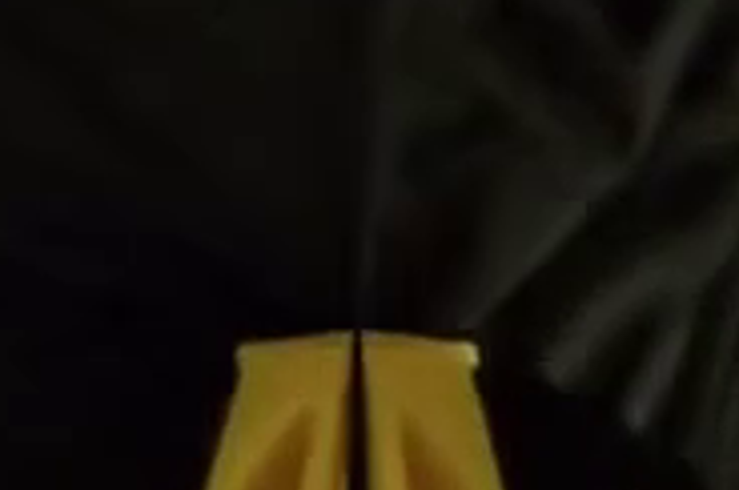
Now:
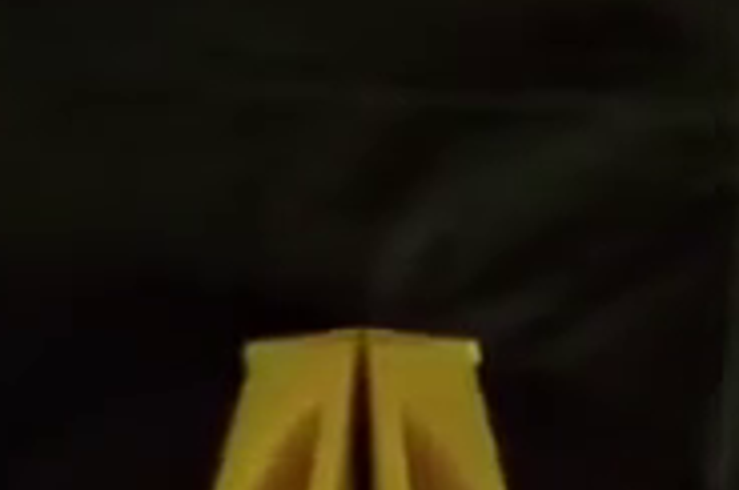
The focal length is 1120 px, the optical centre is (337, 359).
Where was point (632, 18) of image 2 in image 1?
out of view
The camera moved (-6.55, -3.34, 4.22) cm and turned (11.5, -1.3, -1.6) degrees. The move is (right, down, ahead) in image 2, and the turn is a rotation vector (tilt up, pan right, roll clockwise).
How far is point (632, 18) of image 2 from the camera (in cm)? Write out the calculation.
Match in image 1: out of view, so can't triangulate
Depth by eye: about 23.0 cm
